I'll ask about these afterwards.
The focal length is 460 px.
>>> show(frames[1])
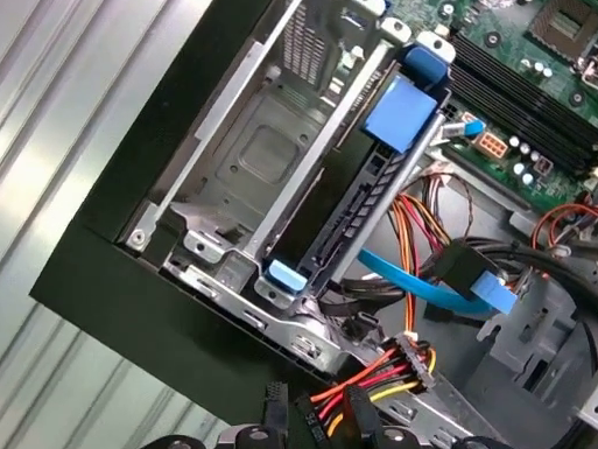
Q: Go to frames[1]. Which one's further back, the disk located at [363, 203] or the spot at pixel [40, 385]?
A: spot at pixel [40, 385]
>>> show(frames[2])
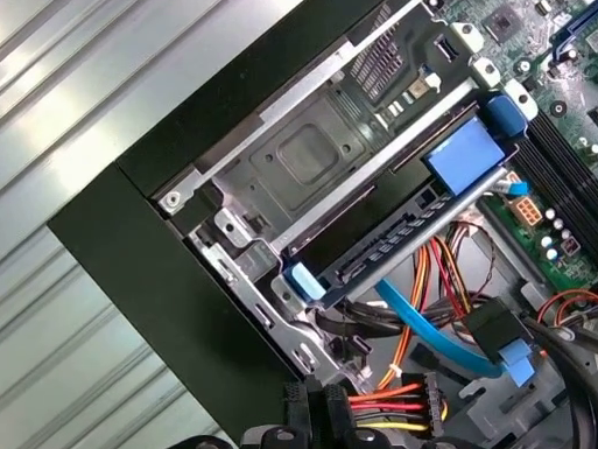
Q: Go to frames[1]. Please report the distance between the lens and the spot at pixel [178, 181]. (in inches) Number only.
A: 7.1
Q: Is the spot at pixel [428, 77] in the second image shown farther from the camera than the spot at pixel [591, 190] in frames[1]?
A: No.
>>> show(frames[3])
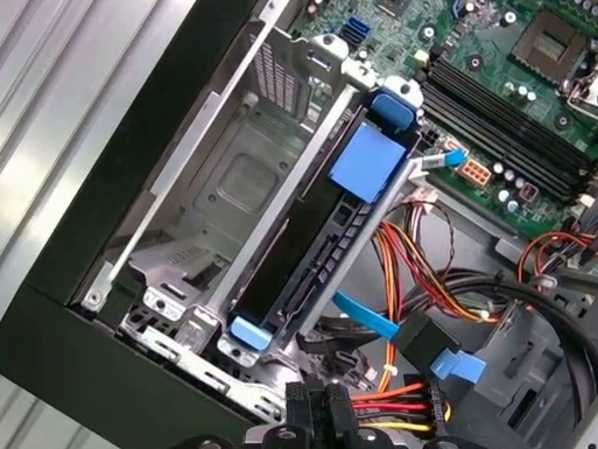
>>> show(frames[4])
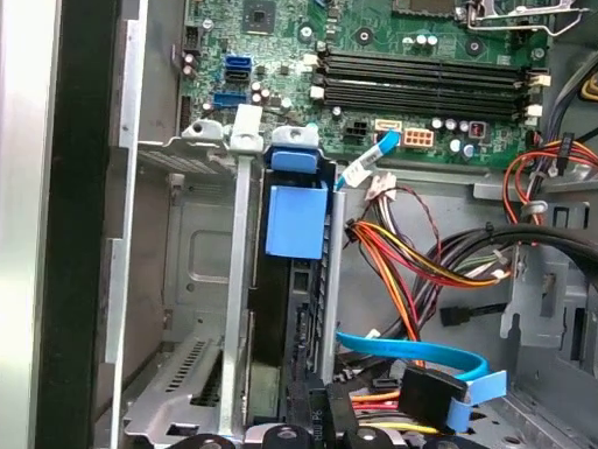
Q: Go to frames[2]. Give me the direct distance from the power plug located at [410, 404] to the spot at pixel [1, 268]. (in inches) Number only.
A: 12.5
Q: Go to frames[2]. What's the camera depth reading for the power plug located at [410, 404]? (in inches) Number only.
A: 6.8
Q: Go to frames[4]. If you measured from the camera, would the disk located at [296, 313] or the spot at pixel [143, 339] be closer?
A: disk located at [296, 313]
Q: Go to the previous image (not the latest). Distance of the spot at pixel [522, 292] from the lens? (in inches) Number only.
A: 11.1
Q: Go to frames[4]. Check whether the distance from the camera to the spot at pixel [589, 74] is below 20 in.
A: Yes.
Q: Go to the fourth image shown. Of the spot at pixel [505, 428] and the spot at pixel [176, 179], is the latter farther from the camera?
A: Yes.
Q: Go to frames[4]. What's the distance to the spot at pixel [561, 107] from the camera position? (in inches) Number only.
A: 12.1
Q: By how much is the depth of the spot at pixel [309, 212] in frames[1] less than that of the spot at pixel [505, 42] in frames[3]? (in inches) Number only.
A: 5.0
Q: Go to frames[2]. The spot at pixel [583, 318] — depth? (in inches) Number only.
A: 12.6
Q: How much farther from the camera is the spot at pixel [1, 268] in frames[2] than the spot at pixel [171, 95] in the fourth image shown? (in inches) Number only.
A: 1.8
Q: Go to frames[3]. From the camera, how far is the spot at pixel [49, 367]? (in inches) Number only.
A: 6.6
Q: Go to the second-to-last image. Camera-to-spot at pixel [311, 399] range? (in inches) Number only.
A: 5.4
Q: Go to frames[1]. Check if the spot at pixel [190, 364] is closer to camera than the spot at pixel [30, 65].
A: Yes.
